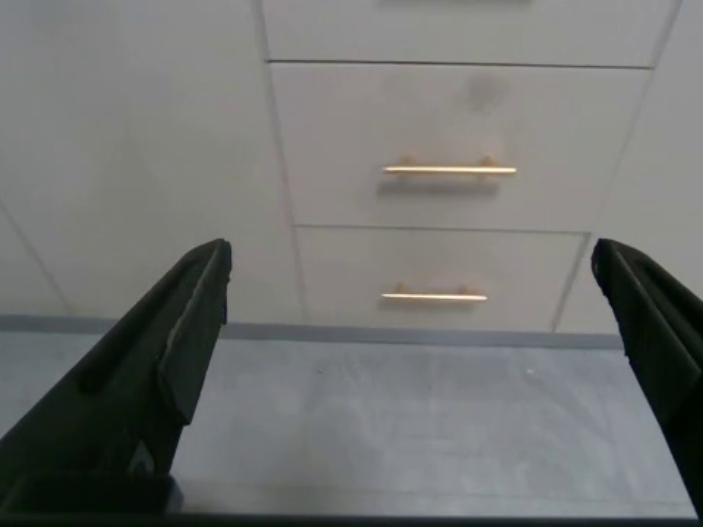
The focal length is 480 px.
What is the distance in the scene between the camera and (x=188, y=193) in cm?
66.0

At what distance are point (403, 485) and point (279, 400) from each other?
0.245 meters

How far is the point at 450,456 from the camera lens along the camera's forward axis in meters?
0.718

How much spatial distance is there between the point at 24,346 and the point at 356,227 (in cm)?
67.8

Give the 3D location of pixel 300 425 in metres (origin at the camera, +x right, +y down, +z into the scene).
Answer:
(-0.079, 0.258, 0.771)

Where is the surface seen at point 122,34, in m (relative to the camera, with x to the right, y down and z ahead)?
(-0.239, -0.240, 0.513)

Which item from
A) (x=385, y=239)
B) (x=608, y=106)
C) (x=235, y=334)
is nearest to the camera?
(x=608, y=106)

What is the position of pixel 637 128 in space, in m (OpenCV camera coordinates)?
(0.341, -0.161, 0.546)

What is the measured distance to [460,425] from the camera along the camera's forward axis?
751mm

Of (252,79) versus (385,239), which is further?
(385,239)

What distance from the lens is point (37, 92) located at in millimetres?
568

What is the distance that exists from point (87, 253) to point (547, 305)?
28.97 inches

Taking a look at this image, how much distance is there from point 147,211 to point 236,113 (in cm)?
21.8

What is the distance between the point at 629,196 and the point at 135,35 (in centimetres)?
62.3

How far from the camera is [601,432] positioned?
0.727 m

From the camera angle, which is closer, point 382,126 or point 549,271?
point 382,126

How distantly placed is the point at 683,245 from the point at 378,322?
48.9cm

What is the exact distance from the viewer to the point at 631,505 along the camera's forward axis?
0.647 m

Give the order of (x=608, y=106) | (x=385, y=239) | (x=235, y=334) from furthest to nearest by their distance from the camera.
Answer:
(x=235, y=334) → (x=385, y=239) → (x=608, y=106)

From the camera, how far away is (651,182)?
599 millimetres

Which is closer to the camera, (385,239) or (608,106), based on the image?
(608,106)

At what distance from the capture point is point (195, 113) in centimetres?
57.2

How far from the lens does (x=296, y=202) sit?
25.87 inches
